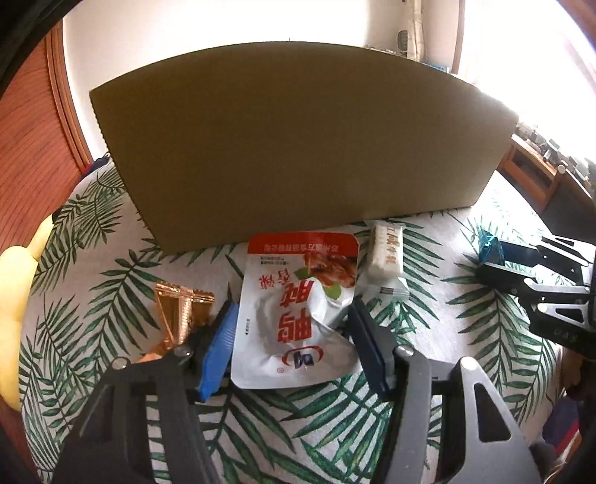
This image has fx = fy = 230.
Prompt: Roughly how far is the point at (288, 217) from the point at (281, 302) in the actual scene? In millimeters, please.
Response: 56mm

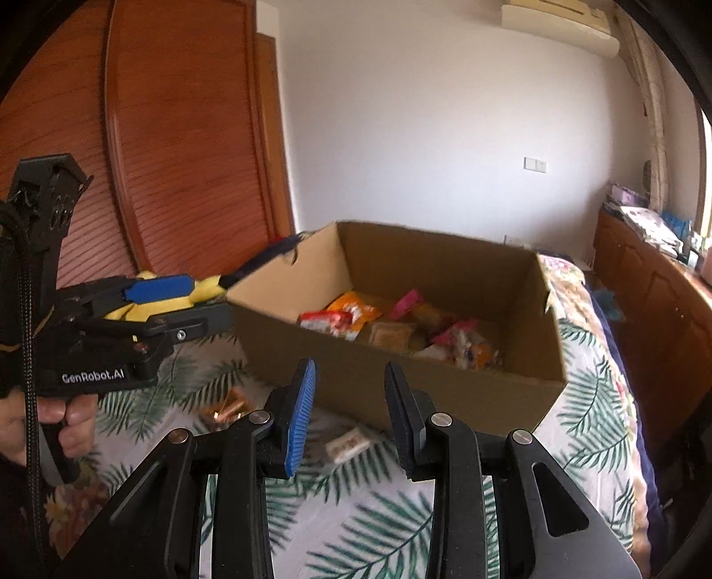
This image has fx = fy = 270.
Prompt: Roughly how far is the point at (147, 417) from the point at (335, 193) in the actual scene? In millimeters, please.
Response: 2153mm

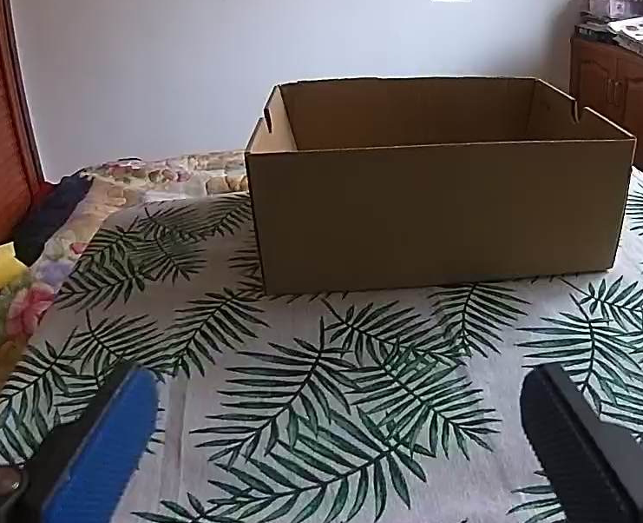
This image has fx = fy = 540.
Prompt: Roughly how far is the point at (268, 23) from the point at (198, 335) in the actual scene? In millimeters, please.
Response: 1939mm

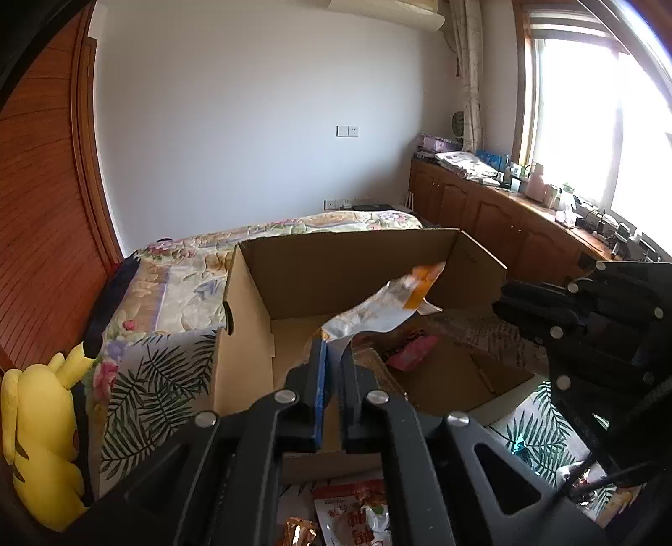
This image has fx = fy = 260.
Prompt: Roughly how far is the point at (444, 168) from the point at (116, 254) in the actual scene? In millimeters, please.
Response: 2606mm

